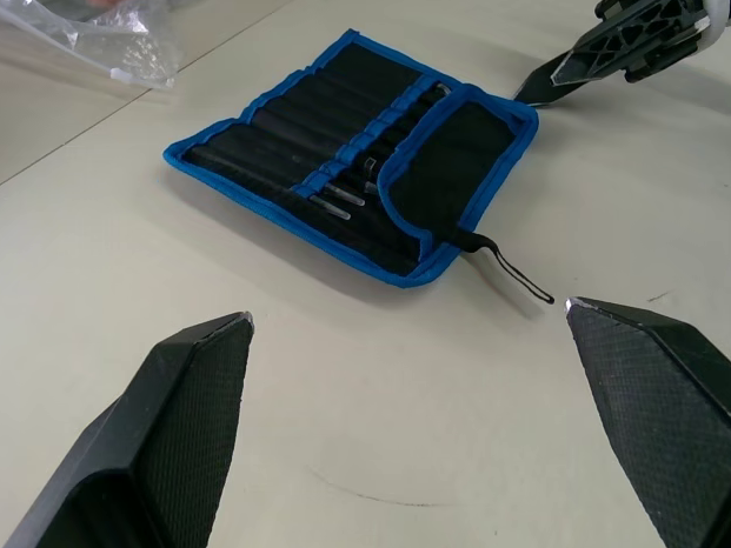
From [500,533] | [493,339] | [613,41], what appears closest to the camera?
[500,533]

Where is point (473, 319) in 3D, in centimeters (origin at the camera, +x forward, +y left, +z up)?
(23.2, -5.4, -2.3)

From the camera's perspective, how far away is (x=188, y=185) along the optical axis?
0.873 ft

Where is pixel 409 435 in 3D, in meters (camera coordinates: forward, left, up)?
(0.193, -0.018, -0.068)

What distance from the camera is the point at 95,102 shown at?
0.991 feet

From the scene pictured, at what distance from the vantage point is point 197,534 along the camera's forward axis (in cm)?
7.2

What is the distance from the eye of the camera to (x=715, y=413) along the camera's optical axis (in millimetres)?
60

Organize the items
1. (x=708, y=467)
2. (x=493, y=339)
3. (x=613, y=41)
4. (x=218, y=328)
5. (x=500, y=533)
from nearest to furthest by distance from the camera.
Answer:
(x=708, y=467) → (x=218, y=328) → (x=500, y=533) → (x=493, y=339) → (x=613, y=41)

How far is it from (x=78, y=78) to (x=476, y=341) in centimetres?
31.4

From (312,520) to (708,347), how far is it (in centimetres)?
14.5

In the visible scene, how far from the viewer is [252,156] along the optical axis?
27.4 cm

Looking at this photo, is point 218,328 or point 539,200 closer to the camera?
point 218,328

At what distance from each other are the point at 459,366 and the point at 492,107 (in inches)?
7.65

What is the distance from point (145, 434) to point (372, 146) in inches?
9.97

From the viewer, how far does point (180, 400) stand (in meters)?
0.067

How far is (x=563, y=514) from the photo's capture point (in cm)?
17.9

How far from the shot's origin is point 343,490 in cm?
17.7

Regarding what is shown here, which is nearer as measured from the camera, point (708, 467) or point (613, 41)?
point (708, 467)

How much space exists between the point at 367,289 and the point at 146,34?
9.07 inches

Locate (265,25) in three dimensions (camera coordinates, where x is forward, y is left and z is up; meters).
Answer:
(0.383, 0.083, 0.207)

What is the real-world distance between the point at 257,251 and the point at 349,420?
0.333 feet

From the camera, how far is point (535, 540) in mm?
173

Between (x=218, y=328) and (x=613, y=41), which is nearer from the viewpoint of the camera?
(x=218, y=328)
